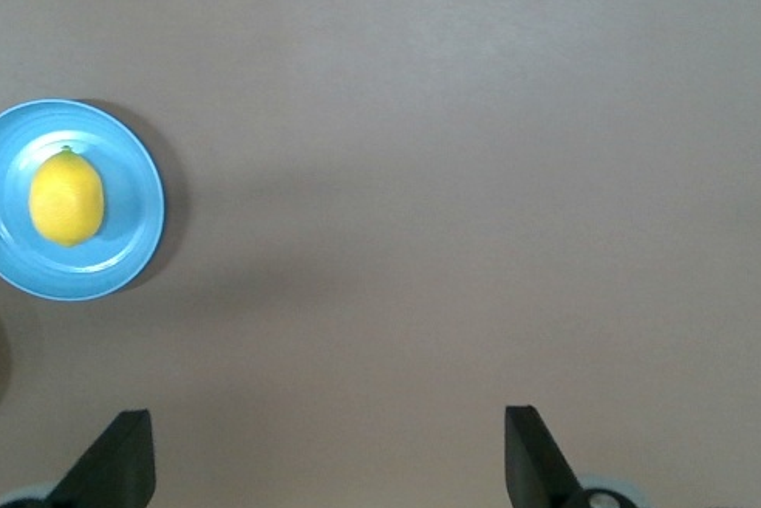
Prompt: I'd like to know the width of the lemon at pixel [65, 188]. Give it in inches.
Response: ~3 inches

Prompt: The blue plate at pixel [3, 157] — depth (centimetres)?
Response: ~57 centimetres

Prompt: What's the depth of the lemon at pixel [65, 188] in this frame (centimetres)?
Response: ~53 centimetres

